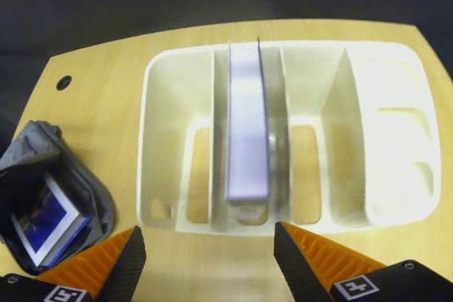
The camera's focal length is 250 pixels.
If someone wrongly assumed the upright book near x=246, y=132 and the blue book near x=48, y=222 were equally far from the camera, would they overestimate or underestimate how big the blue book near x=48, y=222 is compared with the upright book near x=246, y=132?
Underestimate
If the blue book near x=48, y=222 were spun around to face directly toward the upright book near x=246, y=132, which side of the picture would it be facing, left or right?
Right
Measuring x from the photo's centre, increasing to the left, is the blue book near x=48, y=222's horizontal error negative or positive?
Positive
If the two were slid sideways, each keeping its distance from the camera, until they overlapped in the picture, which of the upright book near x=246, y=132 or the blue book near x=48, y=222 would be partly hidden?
The blue book
